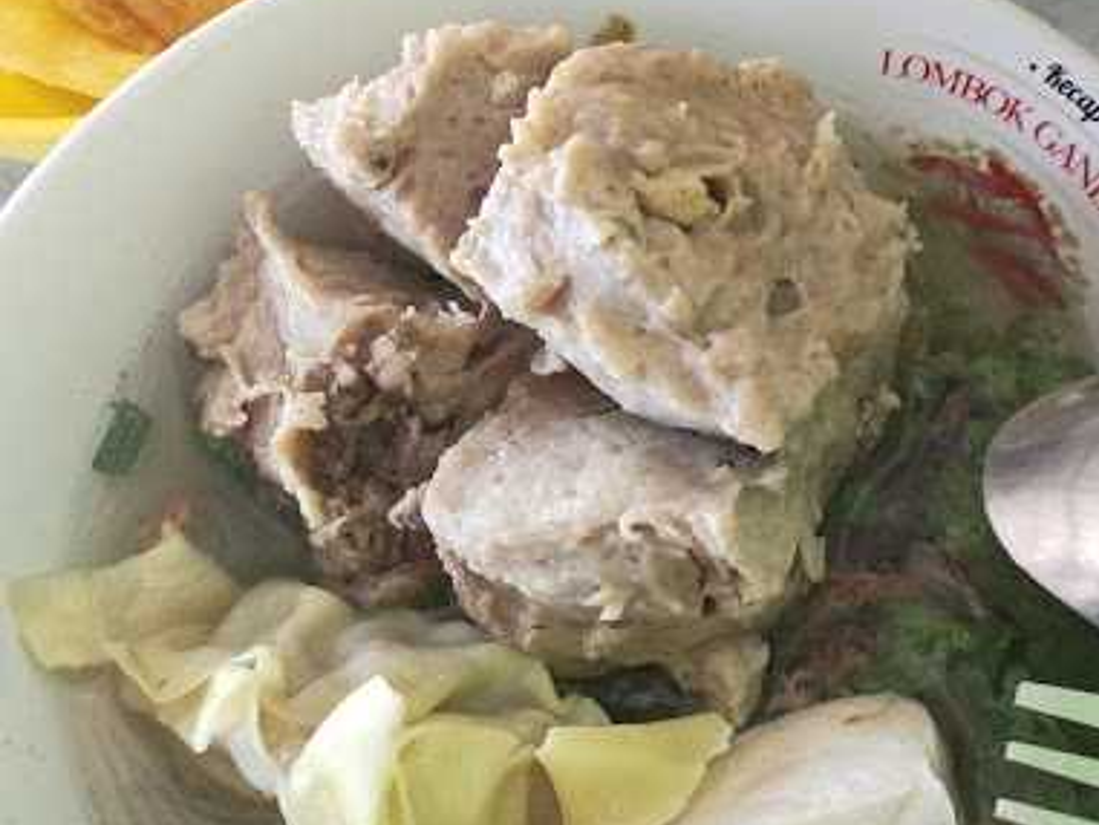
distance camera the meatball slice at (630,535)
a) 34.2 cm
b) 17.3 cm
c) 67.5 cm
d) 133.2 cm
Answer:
a
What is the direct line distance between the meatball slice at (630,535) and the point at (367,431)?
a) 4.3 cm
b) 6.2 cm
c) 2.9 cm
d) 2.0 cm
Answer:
a
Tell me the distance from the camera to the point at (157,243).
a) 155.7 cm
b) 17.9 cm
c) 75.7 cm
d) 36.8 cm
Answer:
d
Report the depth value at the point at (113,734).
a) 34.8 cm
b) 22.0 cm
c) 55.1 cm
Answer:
a
